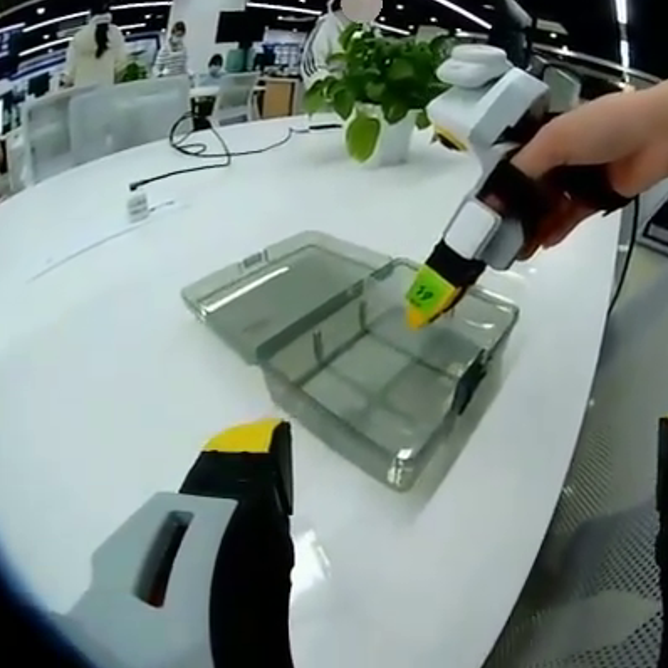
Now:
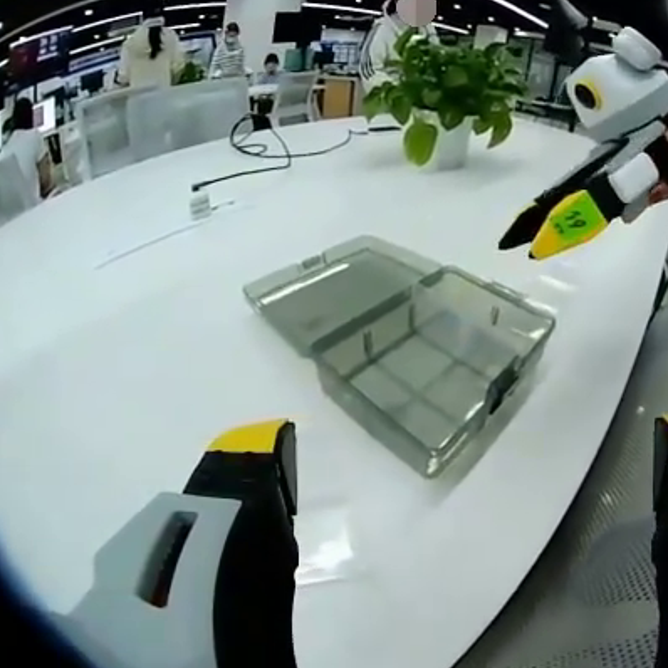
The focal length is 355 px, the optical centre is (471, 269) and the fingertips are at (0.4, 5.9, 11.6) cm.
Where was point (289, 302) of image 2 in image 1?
[233, 307]
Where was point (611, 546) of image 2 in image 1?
[585, 542]
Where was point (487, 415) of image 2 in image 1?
[456, 416]
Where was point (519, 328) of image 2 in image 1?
[480, 321]
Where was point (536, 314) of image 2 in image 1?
[497, 305]
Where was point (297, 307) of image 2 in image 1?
[241, 311]
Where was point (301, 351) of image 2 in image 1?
[247, 358]
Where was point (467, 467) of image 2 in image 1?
[439, 474]
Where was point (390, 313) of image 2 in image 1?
[339, 311]
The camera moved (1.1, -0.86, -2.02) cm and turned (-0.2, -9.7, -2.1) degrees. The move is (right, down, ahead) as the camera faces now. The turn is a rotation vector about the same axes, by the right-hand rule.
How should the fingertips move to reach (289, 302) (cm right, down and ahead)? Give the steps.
Same point in image 1: (233, 307)
Lens distortion: too large to triangulate
Estimated depth ≈ 28.4 cm
Right of the camera ≈ -16.1 cm
Down from the camera ≈ 2.9 cm
Offset = (right, down, depth) - fingertips = (-16.1, 2.9, 28.4) - (0.4, 5.9, 11.6) = (-16.5, -3.0, 16.8) cm
Between the fingers? no
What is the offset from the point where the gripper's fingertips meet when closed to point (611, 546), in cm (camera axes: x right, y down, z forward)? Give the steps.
Same point in image 1: (585, 542)
Lens distortion: too large to triangulate
Estimated depth ≈ 15.4 cm
Right of the camera ≈ 8.6 cm
Down from the camera ≈ 16.9 cm
Offset = (right, down, depth) - fingertips = (8.6, 16.9, 15.4) - (0.4, 5.9, 11.6) = (8.2, 11.0, 3.8) cm
Between the fingers? no
